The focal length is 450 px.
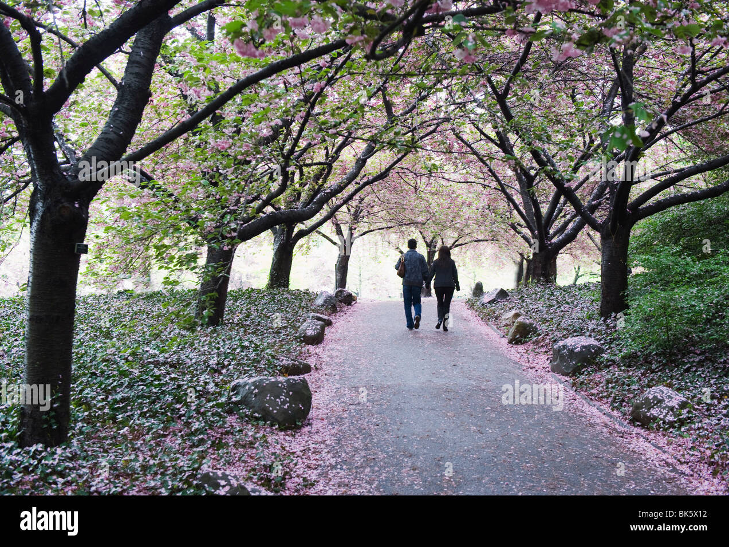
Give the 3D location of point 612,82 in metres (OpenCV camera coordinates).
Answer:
(5.57, -4.28, 10.05)

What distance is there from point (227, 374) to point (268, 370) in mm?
705

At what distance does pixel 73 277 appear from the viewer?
178 inches

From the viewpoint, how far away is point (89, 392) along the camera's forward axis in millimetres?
5974

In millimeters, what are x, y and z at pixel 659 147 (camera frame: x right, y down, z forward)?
(11647, -4974, 17662)

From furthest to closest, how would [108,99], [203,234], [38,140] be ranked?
1. [108,99]
2. [203,234]
3. [38,140]

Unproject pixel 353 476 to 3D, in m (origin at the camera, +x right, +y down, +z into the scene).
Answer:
(-0.12, 2.21, 4.86)

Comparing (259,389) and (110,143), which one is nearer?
(110,143)

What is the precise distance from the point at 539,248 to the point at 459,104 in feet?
26.3

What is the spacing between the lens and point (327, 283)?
52.6 m

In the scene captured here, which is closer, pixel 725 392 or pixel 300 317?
pixel 725 392

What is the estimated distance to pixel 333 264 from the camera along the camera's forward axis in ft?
176

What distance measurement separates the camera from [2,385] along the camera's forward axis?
6073 millimetres

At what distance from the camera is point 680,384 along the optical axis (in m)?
6.44

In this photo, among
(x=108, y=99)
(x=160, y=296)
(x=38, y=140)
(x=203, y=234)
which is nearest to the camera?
(x=38, y=140)

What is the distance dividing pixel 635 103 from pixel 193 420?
215 inches

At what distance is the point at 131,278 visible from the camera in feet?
17.0

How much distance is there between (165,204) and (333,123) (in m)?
2.66

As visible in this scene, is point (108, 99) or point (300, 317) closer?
point (108, 99)

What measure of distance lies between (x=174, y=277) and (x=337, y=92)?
5890 millimetres

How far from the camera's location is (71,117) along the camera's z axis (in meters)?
9.74

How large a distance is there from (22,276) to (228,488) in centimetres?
3432

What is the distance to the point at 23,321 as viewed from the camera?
11.9 metres
